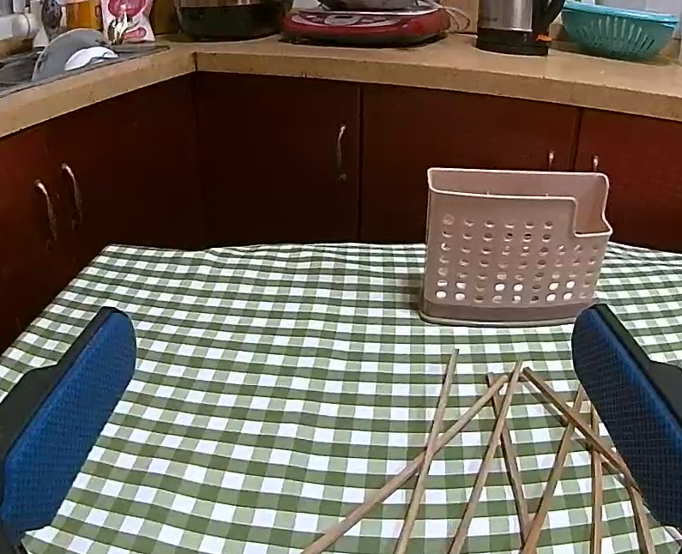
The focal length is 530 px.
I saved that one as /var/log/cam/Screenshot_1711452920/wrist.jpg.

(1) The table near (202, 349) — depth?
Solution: Around 49.9cm
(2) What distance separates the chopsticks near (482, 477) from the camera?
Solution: Around 36.4cm
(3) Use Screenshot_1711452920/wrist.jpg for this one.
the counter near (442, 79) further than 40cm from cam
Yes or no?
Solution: Yes
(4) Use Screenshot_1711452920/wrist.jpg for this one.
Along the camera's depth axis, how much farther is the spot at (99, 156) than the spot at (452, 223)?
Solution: Around 31.9cm
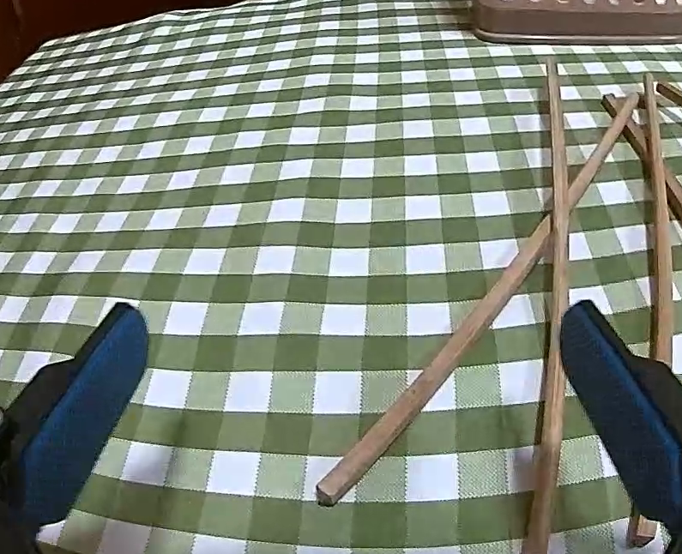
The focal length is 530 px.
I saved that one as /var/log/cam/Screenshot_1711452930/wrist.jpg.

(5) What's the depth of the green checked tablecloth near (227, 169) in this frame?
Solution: Around 25.2cm
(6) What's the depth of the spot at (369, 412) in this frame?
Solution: Around 16.1cm
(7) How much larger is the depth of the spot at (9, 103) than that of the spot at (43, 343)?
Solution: Around 16.3cm
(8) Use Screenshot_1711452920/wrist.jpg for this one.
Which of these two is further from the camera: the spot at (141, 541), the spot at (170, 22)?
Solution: The spot at (170, 22)
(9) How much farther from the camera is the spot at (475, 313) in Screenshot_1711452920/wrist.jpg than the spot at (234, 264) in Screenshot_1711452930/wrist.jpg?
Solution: 31.9cm
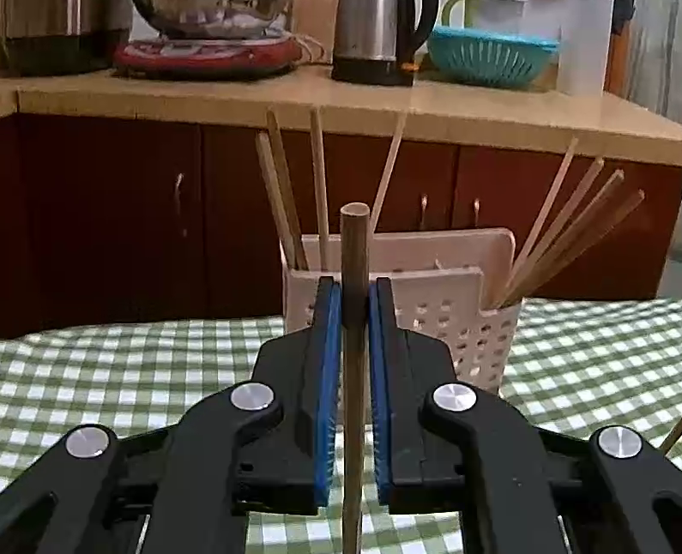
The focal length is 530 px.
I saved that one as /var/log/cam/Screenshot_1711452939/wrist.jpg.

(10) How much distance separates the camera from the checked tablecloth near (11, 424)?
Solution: Around 37.0cm
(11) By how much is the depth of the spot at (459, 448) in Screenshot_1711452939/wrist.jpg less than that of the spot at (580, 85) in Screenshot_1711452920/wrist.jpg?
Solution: 62.5cm
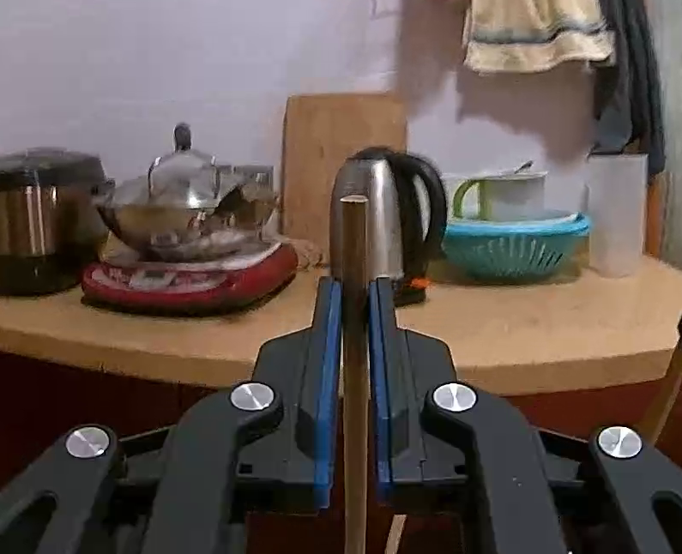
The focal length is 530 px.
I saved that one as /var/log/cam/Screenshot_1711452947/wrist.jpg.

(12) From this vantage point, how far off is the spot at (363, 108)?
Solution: Around 105.1cm
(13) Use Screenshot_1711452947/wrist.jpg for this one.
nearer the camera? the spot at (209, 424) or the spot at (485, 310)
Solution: The spot at (209, 424)
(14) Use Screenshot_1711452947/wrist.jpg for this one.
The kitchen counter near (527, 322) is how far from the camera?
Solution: Around 67.3cm
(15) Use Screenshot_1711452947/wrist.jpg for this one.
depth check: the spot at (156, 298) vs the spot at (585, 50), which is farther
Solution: The spot at (585, 50)
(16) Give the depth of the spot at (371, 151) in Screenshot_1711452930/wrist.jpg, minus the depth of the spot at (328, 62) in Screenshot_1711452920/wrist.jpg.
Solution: -59.6cm
